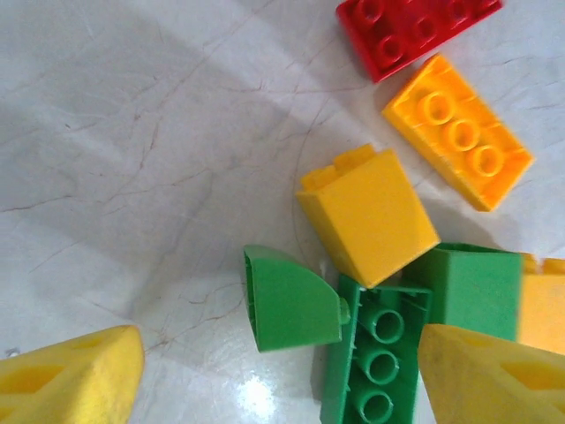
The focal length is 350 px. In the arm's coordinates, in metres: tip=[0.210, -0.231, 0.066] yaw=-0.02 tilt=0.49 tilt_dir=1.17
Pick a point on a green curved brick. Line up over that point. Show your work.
Green curved brick: at (291, 300)
Where the gripper would land: (267, 320)
Error right in the image ≈ 0.008 m
Error up in the image ≈ 0.006 m
Image right, in the arm's axes = (cos(yaw), sin(yaw)) = (cos(-0.02), sin(-0.02)) = (1.000, -0.020)
Image up, in the arm's axes = (-sin(yaw), cos(yaw)) = (0.020, 1.000)
Move = error right · image right + error up · image up = 0.008 · (1.000, -0.020) + 0.006 · (0.020, 1.000) = (0.008, 0.006) m
Goal = tip + move = (0.210, -0.231) + (0.008, 0.006) = (0.218, -0.225) m
Distance to move = √(0.008² + 0.006²) = 0.010 m
Already lined up (within 0.02 m)? 0.010 < 0.02, so yes
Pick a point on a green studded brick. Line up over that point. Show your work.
Green studded brick: at (375, 371)
Where the gripper would land: (267, 320)
Error right in the image ≈ 0.045 m
Error up in the image ≈ -0.026 m
Image right, in the arm's axes = (cos(yaw), sin(yaw)) = (cos(-0.02), sin(-0.02)) = (1.000, -0.020)
Image up, in the arm's axes = (-sin(yaw), cos(yaw)) = (0.020, 1.000)
Move = error right · image right + error up · image up = 0.045 · (1.000, -0.020) + (-0.026) · (0.020, 1.000) = (0.044, -0.027) m
Goal = tip + move = (0.210, -0.231) + (0.044, -0.027) = (0.254, -0.258) m
Distance to move = √(0.044² + (-0.027)²) = 0.052 m
Already lined up (within 0.02 m)? 0.052 ≥ 0.02, so no
